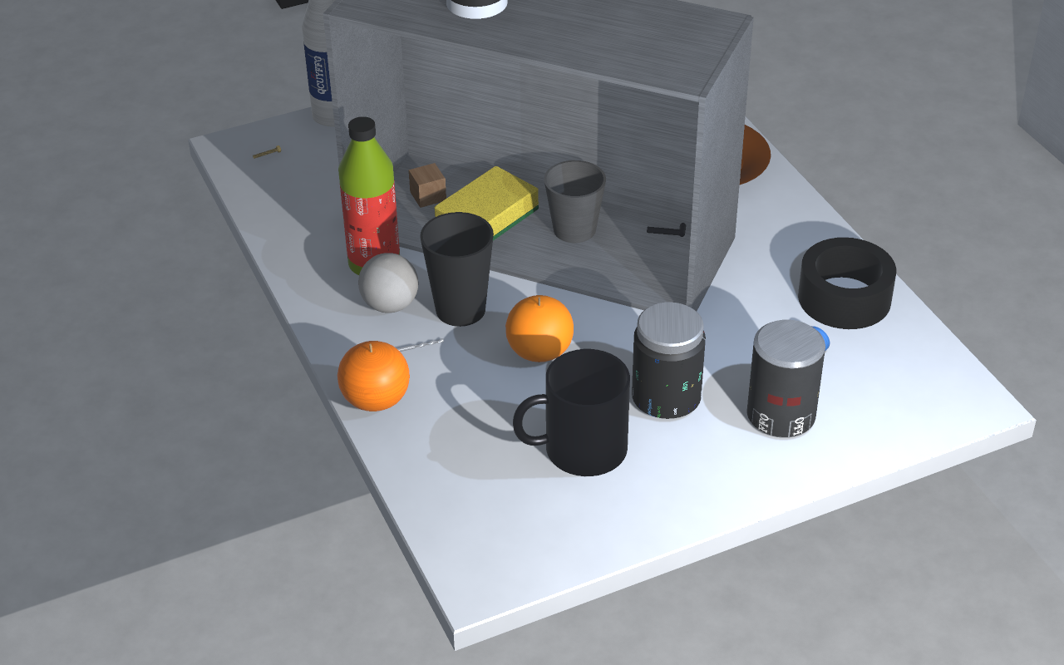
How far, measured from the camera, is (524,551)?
1.77m

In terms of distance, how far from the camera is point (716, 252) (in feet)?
6.73

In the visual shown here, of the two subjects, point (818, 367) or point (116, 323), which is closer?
point (818, 367)

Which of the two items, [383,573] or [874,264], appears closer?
[874,264]

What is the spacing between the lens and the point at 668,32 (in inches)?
75.03

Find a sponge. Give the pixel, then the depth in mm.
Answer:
(494, 199), 2129 mm

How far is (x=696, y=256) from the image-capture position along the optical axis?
1.96m

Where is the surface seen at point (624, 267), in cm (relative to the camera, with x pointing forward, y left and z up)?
(208.3, -10.9, 7.7)

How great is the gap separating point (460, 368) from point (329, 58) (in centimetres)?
37.8

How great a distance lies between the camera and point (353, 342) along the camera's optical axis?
78.79 inches

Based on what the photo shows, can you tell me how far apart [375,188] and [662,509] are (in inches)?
19.78

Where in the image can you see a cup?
[458,265]

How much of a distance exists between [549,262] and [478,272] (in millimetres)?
152

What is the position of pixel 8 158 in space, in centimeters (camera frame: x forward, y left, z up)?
(376.3, 111.6, 37.1)

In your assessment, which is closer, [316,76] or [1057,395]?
[316,76]

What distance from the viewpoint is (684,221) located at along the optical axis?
84.50 inches

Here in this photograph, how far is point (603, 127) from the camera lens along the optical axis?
82.81 inches

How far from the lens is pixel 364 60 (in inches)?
80.94

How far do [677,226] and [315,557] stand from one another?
1.07 meters
